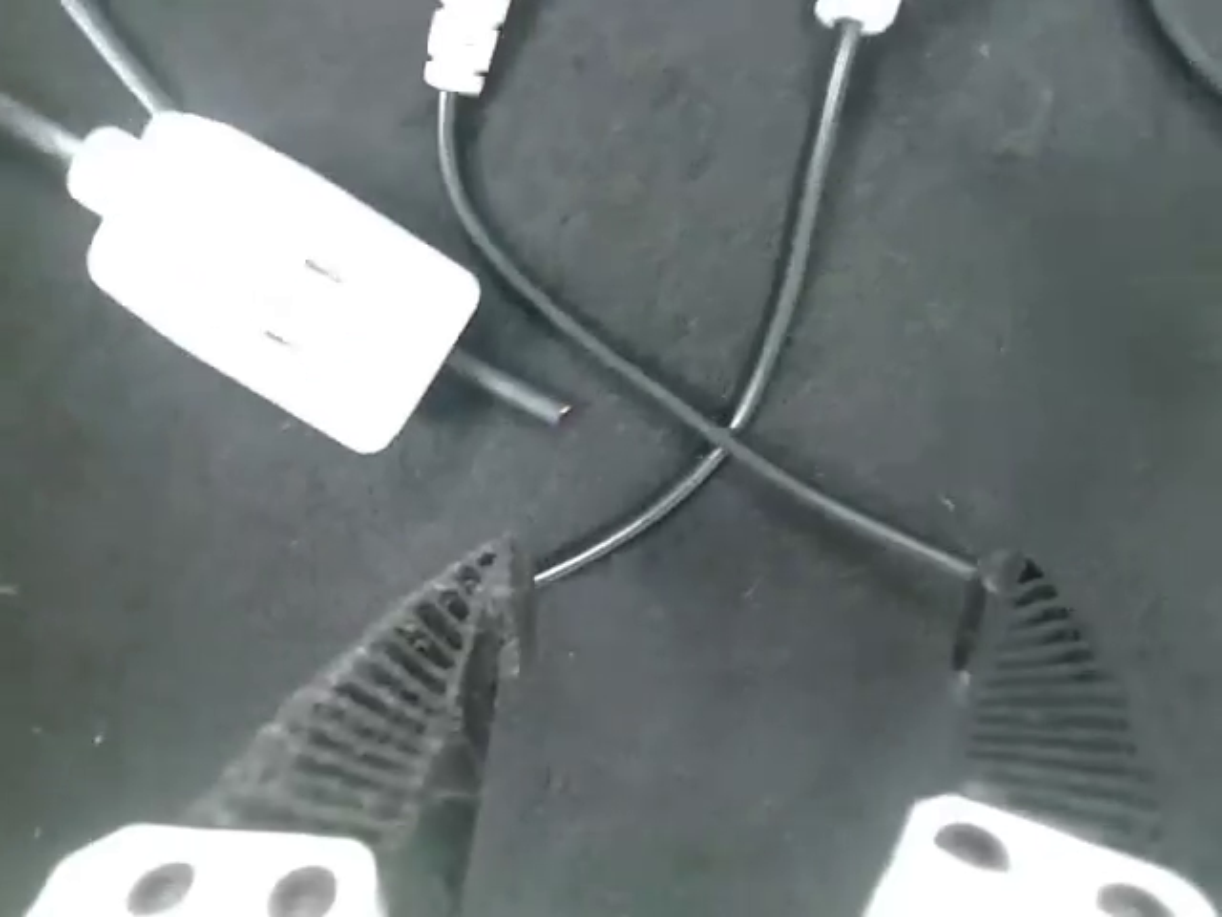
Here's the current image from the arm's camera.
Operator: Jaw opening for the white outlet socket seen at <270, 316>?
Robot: Close to 1.3 in.
